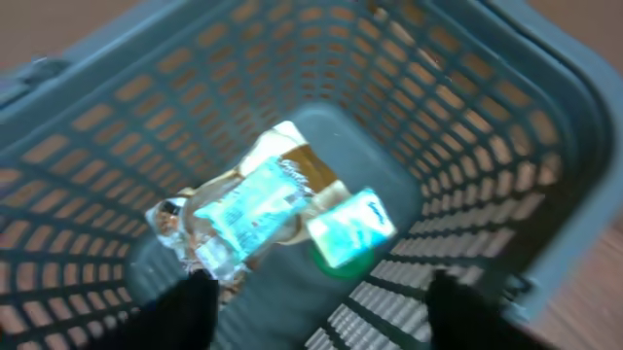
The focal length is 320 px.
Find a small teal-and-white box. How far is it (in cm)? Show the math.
Pixel: (350, 226)
Edge pixels: (317, 248), (385, 208)
Span in pixels = sqrt((385 - 317)^2 + (248 - 208)^2) = 79 px
Real span: about 7.8 cm
Distance from the camera = focal length * real span / span in pixels = 320 * 7.8 / 79 = 31.6 cm
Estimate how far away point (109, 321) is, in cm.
30.7
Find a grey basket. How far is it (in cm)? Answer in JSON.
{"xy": [467, 126], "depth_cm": 30.1}
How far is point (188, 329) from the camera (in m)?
0.077
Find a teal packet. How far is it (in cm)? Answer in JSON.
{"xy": [248, 209], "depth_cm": 36.3}
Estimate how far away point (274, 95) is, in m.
0.389
